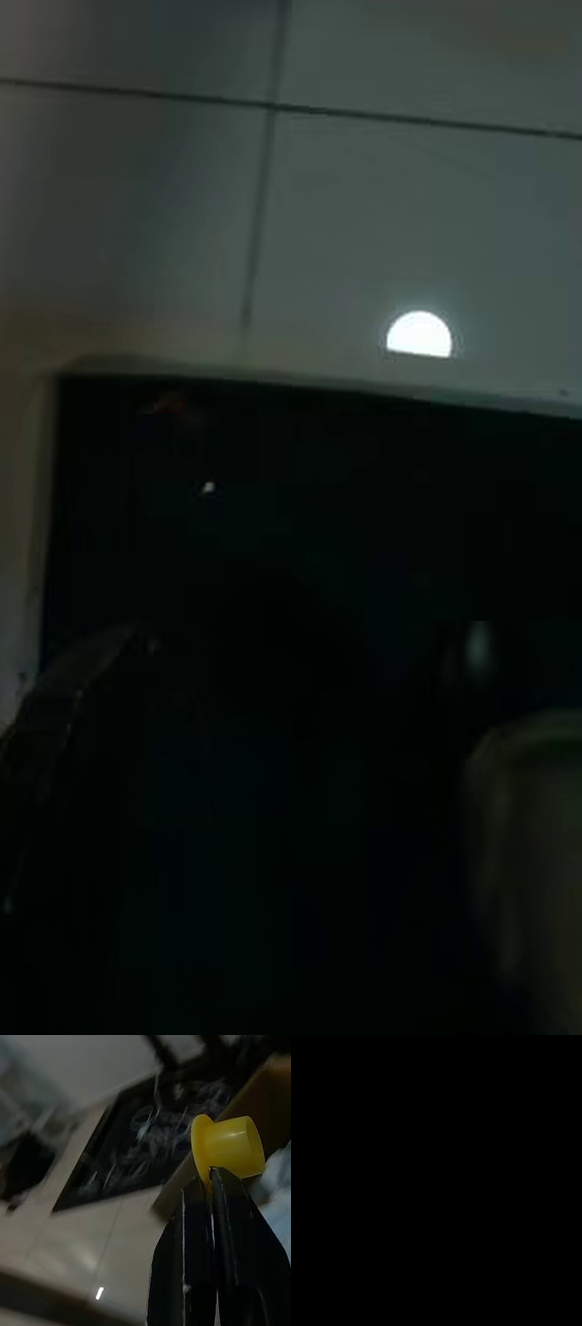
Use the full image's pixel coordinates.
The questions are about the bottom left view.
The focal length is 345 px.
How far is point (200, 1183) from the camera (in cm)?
10.3
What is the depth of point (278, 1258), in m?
0.076
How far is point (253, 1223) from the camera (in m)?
0.081
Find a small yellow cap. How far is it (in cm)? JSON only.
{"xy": [228, 1145], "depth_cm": 12.0}
